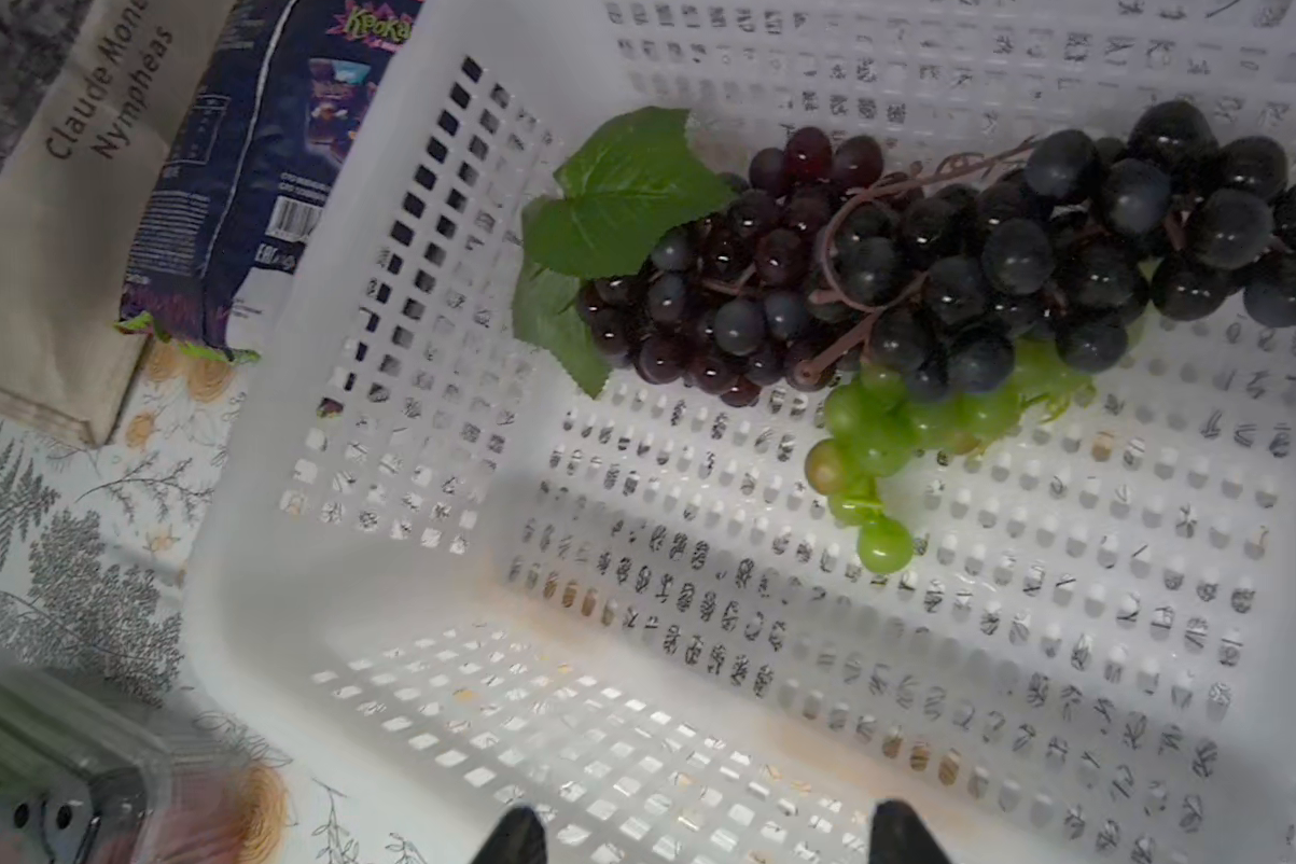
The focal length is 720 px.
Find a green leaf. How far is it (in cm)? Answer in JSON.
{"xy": [633, 182], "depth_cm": 26.1}
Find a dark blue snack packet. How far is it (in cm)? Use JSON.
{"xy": [324, 16], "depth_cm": 34.6}
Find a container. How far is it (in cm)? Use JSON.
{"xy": [1280, 677], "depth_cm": 21.2}
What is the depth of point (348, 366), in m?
0.248
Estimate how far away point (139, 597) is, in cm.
37.9
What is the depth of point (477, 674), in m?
0.248
